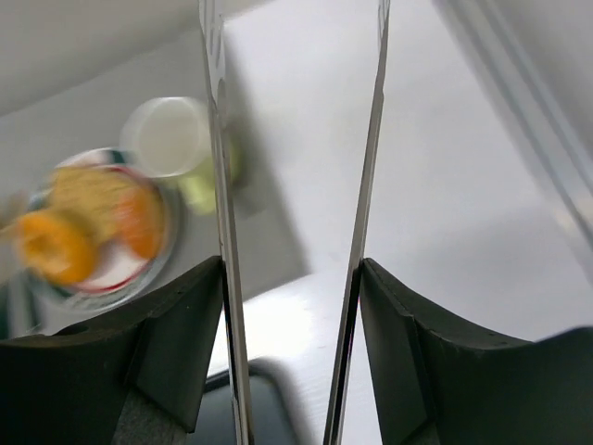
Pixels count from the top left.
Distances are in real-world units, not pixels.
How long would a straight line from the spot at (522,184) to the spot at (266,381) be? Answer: 348 mm
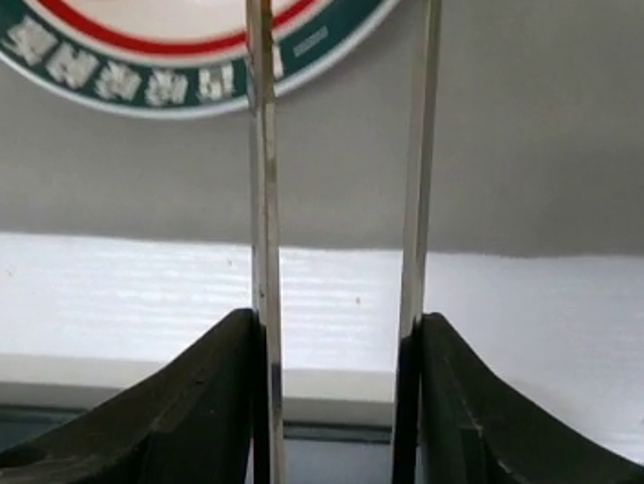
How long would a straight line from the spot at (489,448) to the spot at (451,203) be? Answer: 183 mm
